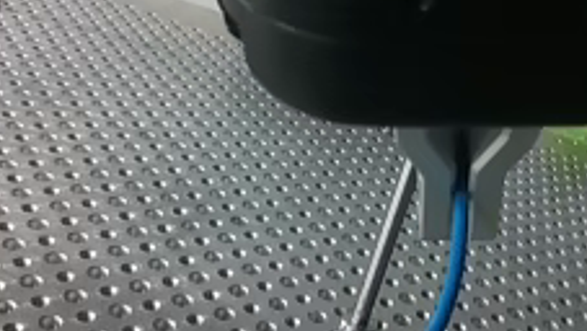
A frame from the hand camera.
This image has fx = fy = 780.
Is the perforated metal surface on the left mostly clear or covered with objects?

The metal surface on the left is mostly clear.

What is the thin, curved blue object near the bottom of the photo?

a blue cable

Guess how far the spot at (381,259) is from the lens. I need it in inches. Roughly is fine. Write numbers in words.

fourteen inches

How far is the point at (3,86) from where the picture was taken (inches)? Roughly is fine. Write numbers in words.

twenty inches

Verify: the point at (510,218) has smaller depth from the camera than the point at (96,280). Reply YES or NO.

NO

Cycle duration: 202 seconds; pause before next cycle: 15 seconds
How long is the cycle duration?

The cycle duration is 202 seconds.

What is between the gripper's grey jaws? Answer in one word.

Cable

